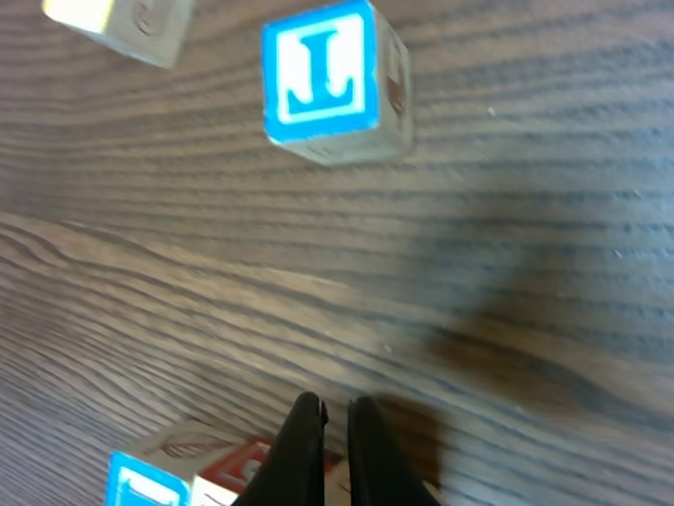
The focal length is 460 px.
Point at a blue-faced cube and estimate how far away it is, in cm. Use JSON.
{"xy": [334, 54], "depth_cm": 10.6}
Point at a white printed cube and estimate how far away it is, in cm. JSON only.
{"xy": [138, 27], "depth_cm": 14.7}
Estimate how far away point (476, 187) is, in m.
0.122
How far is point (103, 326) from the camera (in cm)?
17.6
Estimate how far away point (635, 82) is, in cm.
10.8
